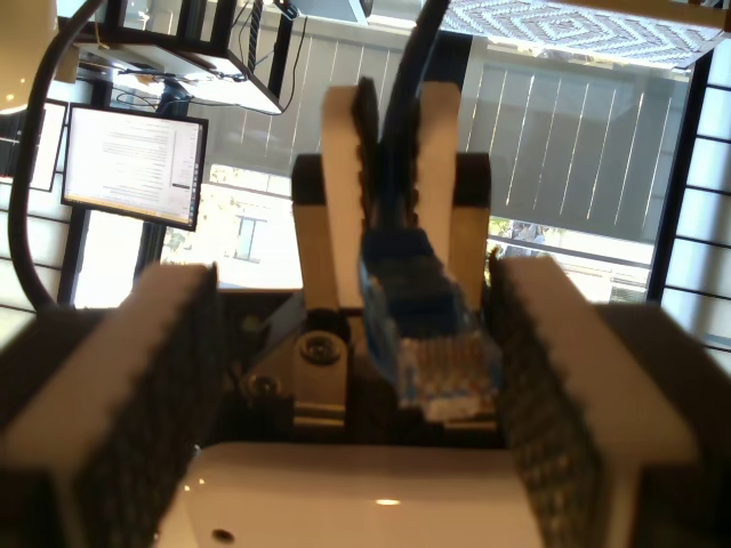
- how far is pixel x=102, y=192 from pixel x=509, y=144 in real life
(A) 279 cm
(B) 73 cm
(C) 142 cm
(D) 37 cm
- C
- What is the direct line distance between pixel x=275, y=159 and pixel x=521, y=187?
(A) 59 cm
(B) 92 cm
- B
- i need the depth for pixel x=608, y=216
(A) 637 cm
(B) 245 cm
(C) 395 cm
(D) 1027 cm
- B
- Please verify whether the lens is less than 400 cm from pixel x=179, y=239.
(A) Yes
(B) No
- A
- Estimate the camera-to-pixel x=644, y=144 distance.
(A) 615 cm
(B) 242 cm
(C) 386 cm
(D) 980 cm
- B
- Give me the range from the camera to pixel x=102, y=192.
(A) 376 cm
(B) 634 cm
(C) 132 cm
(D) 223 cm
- D
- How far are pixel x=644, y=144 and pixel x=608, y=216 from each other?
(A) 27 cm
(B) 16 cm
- A
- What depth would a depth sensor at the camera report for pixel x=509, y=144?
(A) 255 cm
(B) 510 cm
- A
